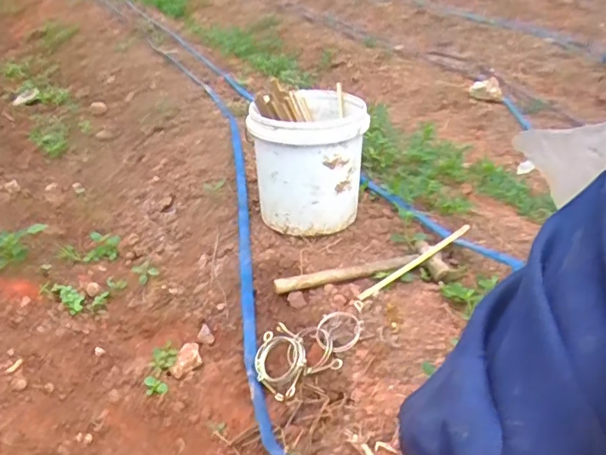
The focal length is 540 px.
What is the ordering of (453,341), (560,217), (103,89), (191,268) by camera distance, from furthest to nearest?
(103,89) → (191,268) → (453,341) → (560,217)

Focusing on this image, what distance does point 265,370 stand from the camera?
3.101ft

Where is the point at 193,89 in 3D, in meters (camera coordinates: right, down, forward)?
(-0.423, -0.531, 2.090)

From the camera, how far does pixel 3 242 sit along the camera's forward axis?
1.129 m

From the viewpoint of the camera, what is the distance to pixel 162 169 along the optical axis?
5.260 feet

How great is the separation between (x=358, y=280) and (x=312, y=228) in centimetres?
18.8

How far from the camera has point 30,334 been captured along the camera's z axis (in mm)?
998

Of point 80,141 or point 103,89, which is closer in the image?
point 80,141

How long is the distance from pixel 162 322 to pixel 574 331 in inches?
37.74

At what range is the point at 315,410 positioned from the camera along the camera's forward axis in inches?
33.85

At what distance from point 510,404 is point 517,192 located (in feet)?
4.770

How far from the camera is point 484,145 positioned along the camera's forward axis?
1952 millimetres

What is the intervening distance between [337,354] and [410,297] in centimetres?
20.0

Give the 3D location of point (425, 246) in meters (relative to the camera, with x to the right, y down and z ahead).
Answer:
(0.259, 0.040, 1.142)

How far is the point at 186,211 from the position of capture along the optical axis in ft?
4.506

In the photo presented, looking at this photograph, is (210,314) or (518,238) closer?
(210,314)

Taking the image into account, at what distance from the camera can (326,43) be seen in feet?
9.156

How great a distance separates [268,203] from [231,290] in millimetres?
218

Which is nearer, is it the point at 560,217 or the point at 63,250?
the point at 560,217

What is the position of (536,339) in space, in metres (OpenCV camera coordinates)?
(0.104, 0.050, 0.241)

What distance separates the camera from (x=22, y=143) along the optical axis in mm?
1765

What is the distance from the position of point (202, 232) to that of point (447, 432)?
104.8 cm

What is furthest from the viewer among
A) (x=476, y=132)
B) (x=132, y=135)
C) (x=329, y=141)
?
(x=476, y=132)
